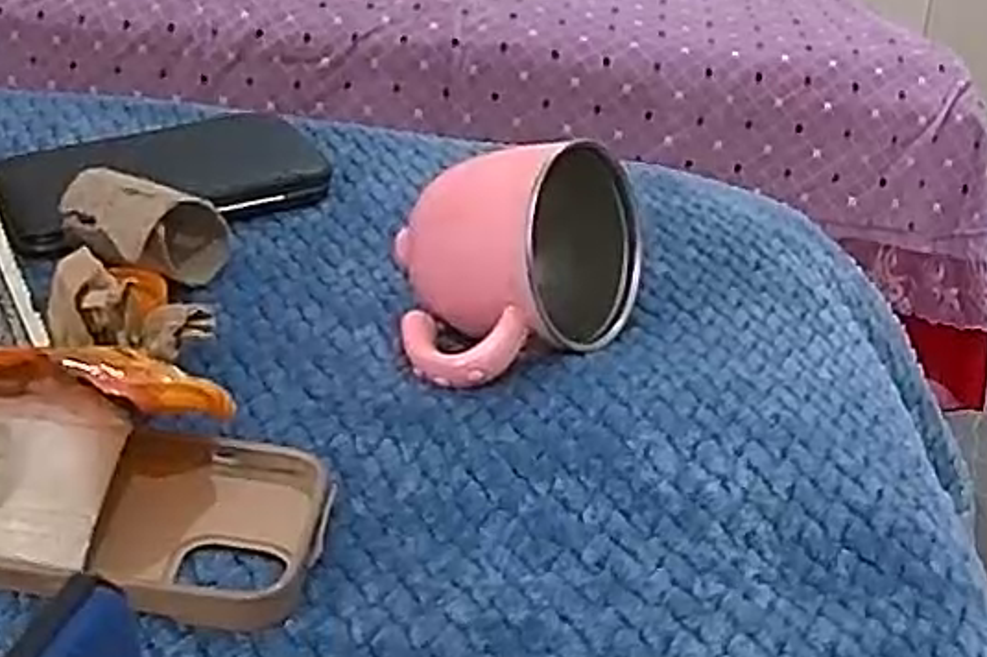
Q1. For a person standing opposite the camera and facing it, which side of the cardboard tube at column 148, row 224 is the glossy pink mug at column 526, row 279 on from their point of view, right or left?
1. left
2. right
A1. 1

Q2. In the camera image, which one lacks the other on its right side: the cardboard tube at column 148, row 224 or the glossy pink mug at column 526, row 279?
1. the cardboard tube
2. the glossy pink mug
A2. 2

